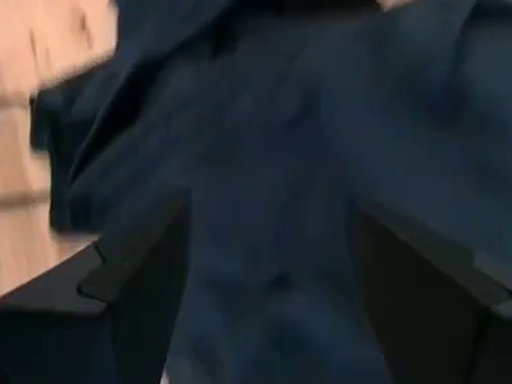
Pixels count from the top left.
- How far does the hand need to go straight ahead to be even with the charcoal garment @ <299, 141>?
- 10.0 cm
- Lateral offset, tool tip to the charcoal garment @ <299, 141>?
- Right by 2.1 cm
